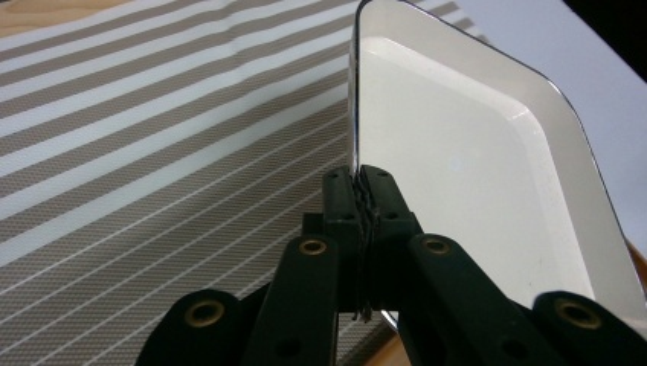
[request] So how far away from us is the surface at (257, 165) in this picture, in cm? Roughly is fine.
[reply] 21 cm or so.
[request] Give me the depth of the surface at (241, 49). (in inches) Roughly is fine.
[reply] The camera is 10 in from the surface at (241, 49).
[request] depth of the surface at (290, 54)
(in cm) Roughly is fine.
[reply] Close to 25 cm.
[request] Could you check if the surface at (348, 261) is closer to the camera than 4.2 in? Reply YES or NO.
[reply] YES
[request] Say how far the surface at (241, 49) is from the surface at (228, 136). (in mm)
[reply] Somewhere around 73 mm.
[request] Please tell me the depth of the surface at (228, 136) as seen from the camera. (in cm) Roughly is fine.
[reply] Looks like 21 cm.
